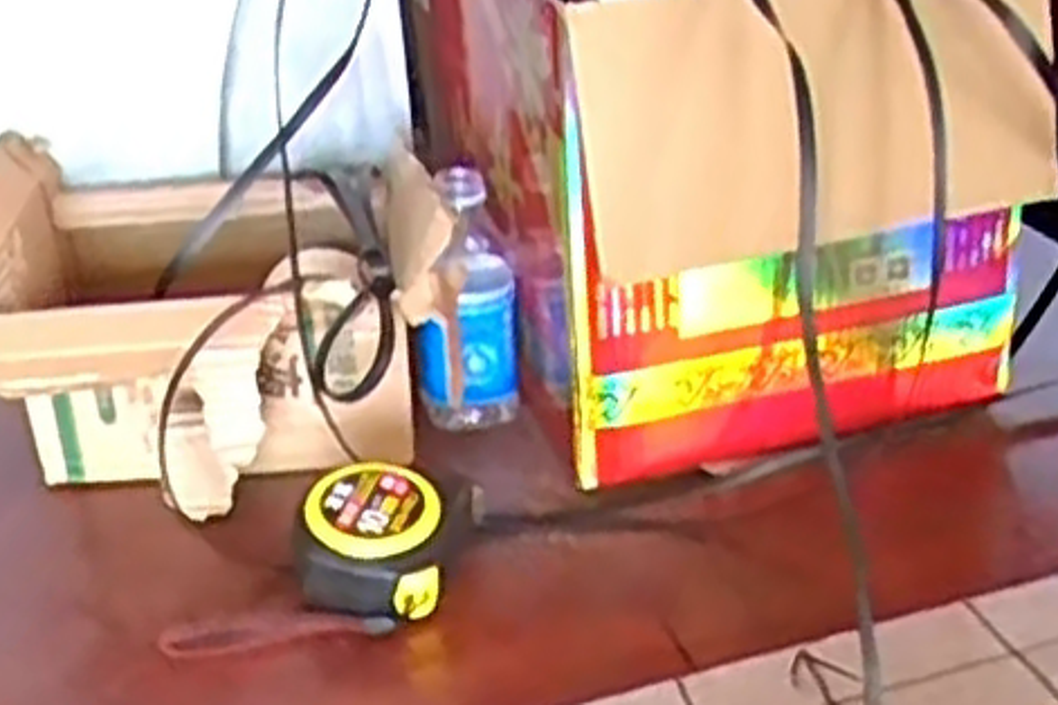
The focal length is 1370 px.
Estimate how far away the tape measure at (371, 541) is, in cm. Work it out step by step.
Opposite edges: (371, 462), (371, 617)
True size ~ 8.0 cm
Apparent size = 617 - 462 = 155 px
Depth = focal length * true size / apparent size = 1370 * 8.0 / 155 = 70.7 cm
